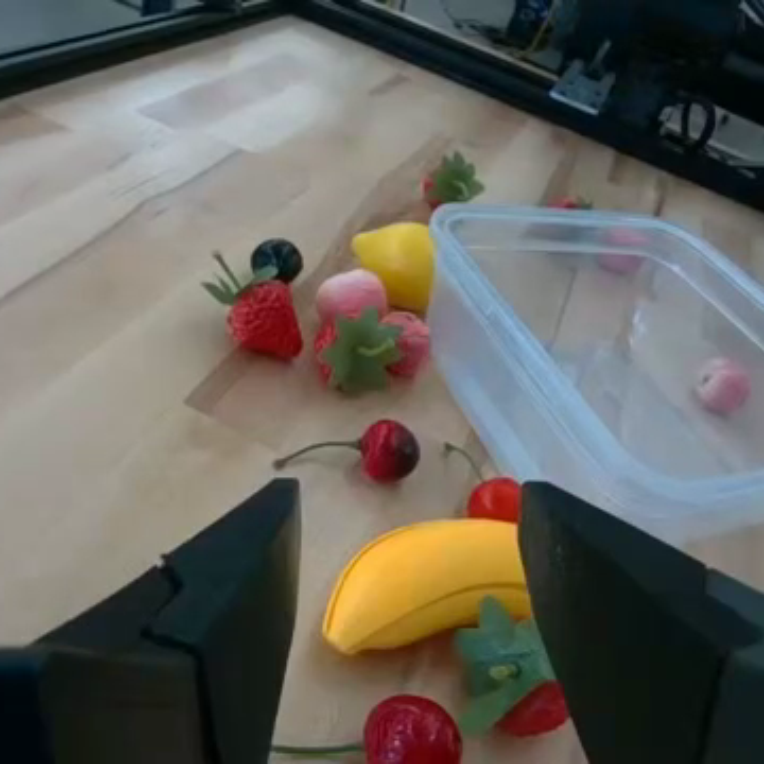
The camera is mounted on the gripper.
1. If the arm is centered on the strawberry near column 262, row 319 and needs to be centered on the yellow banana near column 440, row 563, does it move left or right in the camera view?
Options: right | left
right
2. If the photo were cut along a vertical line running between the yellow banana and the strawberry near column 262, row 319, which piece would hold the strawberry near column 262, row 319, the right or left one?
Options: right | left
left
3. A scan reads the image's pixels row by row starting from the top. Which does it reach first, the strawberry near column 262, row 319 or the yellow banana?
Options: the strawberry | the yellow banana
the strawberry
